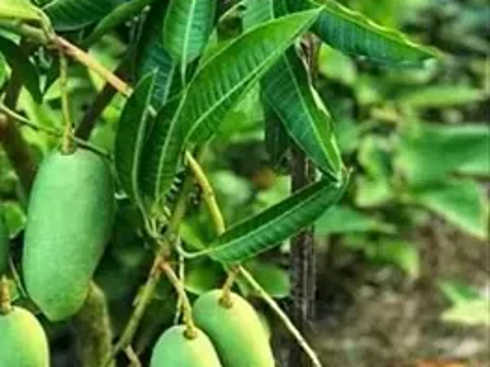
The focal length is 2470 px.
the green mango located at <67, 230> depth	1.44m
the green mango located at <67, 230> width estimate	0.05m
object length the green mango located at <67, 230>	0.10m
